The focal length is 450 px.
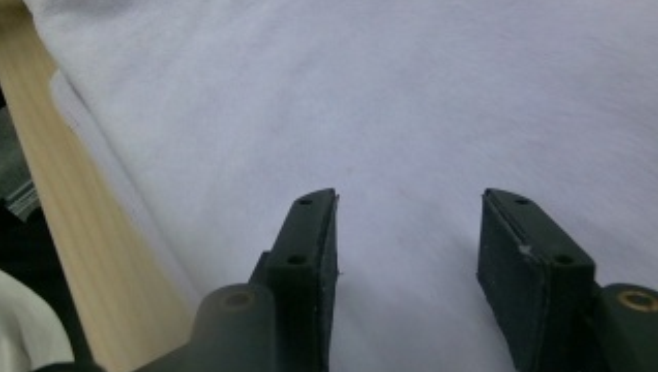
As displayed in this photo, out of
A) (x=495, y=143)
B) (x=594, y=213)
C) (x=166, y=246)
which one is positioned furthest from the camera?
(x=166, y=246)

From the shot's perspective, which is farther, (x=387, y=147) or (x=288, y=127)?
(x=288, y=127)

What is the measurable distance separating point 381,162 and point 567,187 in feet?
0.214

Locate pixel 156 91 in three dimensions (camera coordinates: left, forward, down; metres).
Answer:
(0.084, 0.231, -0.046)

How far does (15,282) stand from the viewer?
11.87 inches

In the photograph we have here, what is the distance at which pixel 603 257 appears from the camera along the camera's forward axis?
12.3 centimetres

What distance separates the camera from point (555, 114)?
0.154 m

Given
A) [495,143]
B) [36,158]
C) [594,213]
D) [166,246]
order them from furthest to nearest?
[36,158], [166,246], [495,143], [594,213]

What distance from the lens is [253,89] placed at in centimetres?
21.0

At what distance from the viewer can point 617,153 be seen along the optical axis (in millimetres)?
138

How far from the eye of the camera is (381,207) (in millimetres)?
158

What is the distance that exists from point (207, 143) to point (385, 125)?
0.255 ft

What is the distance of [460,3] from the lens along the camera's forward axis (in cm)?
20.0

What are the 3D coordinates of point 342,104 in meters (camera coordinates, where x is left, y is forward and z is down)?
(-0.006, 0.191, -0.034)

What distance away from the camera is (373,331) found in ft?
0.446

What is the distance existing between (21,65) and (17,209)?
126.3 centimetres

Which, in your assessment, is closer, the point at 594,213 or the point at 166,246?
the point at 594,213

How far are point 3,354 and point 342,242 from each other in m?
0.205

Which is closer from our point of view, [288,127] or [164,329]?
[164,329]

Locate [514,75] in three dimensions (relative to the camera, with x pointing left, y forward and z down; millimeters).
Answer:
(-72, 169, -43)

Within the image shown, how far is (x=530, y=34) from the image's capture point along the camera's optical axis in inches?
6.97
